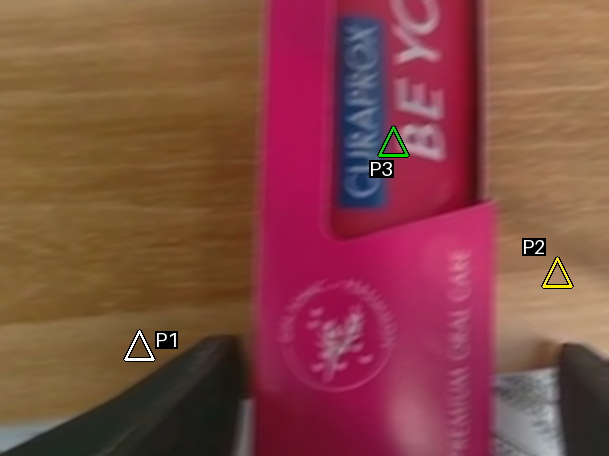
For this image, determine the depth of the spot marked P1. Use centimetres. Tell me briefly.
About 15.9 cm.
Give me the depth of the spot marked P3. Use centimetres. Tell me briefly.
Somewhere near 13.5 cm.
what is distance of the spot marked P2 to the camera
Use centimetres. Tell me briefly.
It's 15.4 cm away.
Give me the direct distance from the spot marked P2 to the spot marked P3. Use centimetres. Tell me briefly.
That's roughly 4.5 cm.
